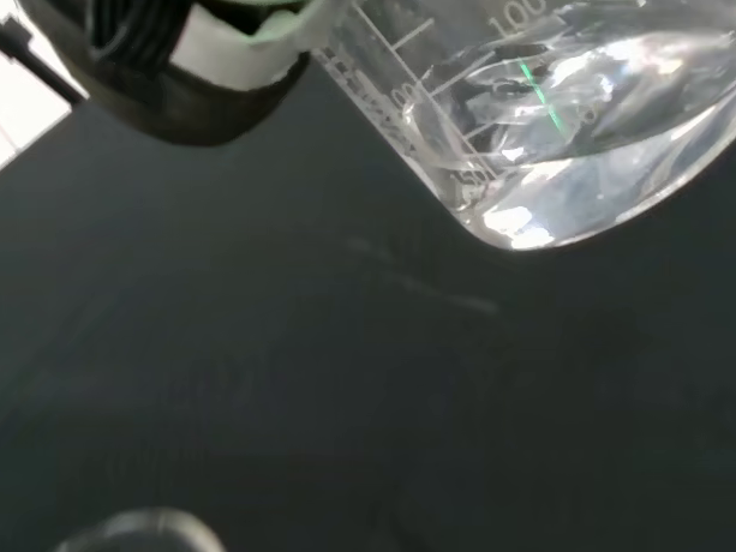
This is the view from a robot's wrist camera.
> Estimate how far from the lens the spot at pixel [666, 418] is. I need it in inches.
11.7
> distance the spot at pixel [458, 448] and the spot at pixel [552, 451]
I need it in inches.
1.5
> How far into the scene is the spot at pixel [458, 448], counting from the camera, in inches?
12.2
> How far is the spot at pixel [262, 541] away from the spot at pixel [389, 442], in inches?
2.6
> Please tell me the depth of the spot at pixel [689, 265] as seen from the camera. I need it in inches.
14.0
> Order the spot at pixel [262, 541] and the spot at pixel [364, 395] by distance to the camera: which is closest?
spot at pixel [262, 541]
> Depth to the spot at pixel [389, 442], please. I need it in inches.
12.6
